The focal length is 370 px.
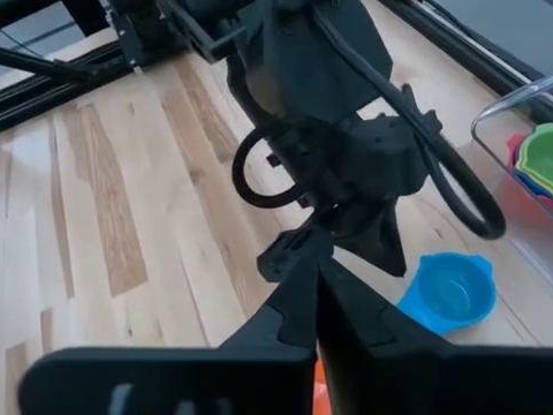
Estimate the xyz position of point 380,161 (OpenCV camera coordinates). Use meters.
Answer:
(0.065, -0.029, 0.235)

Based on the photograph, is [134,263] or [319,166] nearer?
[319,166]

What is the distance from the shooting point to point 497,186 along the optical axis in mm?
404

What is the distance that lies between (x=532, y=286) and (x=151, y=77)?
622 mm

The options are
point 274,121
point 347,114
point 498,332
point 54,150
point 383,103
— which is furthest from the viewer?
point 54,150

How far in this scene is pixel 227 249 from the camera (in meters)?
0.43

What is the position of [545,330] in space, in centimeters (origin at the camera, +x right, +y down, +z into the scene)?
(23.5, 10.7, 32.3)

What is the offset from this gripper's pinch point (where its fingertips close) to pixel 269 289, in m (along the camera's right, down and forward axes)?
(-0.019, 0.068, 0.287)

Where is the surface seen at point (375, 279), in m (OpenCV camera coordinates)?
(0.100, 0.073, 0.379)

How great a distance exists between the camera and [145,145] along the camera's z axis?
1.826ft

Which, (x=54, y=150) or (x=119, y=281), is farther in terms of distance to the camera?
(x=54, y=150)

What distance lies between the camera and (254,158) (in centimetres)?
49.9

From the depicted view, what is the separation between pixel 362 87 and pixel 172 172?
37.3 centimetres

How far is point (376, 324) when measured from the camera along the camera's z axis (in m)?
0.07

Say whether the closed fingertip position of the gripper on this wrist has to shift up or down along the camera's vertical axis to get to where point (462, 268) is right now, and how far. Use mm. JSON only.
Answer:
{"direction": "down", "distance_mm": 37}

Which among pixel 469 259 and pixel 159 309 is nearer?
pixel 469 259

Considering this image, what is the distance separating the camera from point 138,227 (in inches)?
18.72

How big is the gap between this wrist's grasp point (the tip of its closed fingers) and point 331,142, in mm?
160

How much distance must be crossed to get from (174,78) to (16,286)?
38.7 centimetres

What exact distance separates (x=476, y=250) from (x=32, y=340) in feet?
1.60

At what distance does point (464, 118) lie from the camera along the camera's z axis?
18.31 inches

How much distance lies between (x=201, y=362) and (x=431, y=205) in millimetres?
416

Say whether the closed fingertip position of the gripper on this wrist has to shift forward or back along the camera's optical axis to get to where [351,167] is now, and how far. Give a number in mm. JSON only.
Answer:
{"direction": "forward", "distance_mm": 145}

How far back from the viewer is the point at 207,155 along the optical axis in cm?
52.0

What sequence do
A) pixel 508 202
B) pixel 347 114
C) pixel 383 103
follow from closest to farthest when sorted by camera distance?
pixel 347 114, pixel 508 202, pixel 383 103

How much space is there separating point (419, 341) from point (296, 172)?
22.1 cm

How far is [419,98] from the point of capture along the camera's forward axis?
497 millimetres
